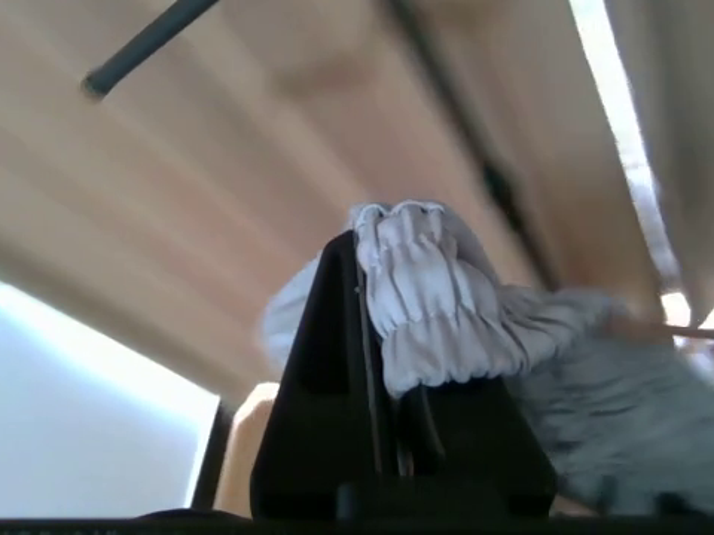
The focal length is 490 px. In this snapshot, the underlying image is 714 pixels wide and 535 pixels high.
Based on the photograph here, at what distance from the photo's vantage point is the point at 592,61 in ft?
2.047

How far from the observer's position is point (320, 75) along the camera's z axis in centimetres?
69.3

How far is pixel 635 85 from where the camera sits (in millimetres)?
628

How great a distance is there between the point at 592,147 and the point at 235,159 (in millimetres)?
571

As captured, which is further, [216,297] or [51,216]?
[216,297]

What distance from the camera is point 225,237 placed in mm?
989

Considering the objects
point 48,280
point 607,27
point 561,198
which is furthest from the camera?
point 48,280

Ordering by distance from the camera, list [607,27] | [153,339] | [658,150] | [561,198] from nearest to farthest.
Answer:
1. [607,27]
2. [658,150]
3. [561,198]
4. [153,339]

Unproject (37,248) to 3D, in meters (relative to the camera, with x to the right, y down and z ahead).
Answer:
(-0.682, -0.040, 0.996)

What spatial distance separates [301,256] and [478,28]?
0.562 m

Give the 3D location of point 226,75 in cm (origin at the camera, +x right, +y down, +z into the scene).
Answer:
(-19.0, -27.9, 69.3)

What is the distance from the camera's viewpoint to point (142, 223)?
95.4cm

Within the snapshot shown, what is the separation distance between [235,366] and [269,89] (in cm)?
99.2

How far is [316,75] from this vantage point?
69.2cm

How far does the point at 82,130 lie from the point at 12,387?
2.425ft

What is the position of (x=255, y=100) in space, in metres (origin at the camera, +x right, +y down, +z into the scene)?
(-0.155, -0.252, 0.723)

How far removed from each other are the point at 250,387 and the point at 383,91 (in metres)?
1.172

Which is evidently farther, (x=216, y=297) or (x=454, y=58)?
(x=216, y=297)

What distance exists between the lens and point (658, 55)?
599 mm

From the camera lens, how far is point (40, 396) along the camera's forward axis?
1.182 metres

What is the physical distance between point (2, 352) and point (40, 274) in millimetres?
244

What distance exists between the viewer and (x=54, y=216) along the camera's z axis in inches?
36.53

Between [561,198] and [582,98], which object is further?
[561,198]
